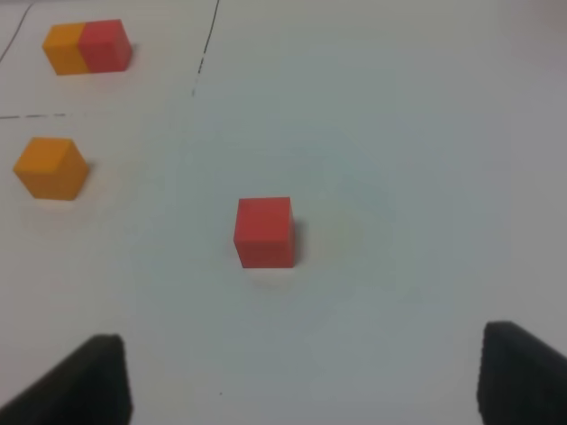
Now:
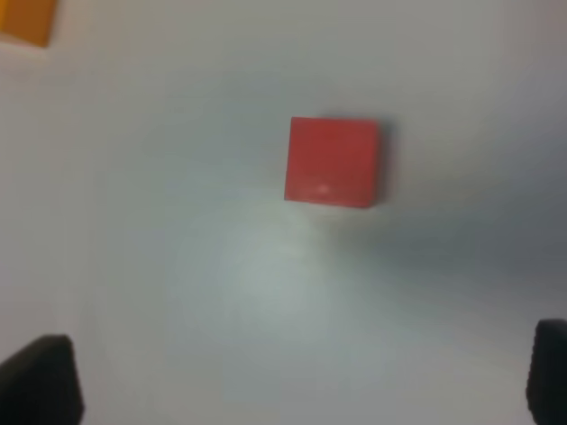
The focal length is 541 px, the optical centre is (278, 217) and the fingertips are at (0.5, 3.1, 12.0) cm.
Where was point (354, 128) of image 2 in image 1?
[276, 202]
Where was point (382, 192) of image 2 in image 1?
[298, 257]
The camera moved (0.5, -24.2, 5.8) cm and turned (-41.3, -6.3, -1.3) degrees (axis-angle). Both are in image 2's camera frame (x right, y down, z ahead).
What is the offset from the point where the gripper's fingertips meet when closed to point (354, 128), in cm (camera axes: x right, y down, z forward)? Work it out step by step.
Match in image 1: (276, 202)
Lens distortion: small
Without the rotation = (276, 202) rotated by (41.3, 6.3, 1.3) degrees = (355, -287)
Disparity in y = -287 - 128 = -415 px
Pixels from centre = -287 - 217 = -504 px
Depth = (focal length * move down - pixels from centre * move ahead) / disparity = (541 * (-24.2) - (-504) * 5.8) / (-415) = (-13092.2 - (-2923.2)) / (-415) = -10169 / (-415) = 24.5 cm
Right of the camera = (x - centre x) * depth / focal length = (354 - 278) * 24.5 / 541 = 3.4 cm
Down from the camera = (y - centre y) * depth / focal length = (128 - 217) * 24.5 / 541 = -4.0 cm
Offset = (right, down, depth) - fingertips = (3.4, -4.0, 24.5) - (0.5, 3.1, 12.0) = (2.9, -7.1, 12.5) cm
Between the fingers? no
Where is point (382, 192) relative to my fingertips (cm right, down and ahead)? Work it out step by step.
Match in image 1: (298, 257)
Lens distortion: small
Without the rotation = (298, 257) rotated by (41.3, 6.3, 1.3) degrees = (378, -193)
Disparity in y = -193 - 192 = -385 px
Pixels from centre = -193 - 217 = -410 px
Depth = (focal length * move down - pixels from centre * move ahead) / disparity = (541 * (-24.2) - (-410) * 5.8) / (-385) = (-13092.2 - (-2378)) / (-385) = -10714.2 / (-385) = 27.8 cm
Right of the camera = (x - centre x) * depth / focal length = (382 - 278) * 27.8 / 541 = 5.3 cm
Down from the camera = (y - centre y) * depth / focal length = (192 - 217) * 27.8 / 541 = -1.3 cm
Offset = (right, down, depth) - fingertips = (5.3, -1.3, 27.8) - (0.5, 3.1, 12.0) = (4.8, -4.4, 15.8) cm
Between the fingers? no
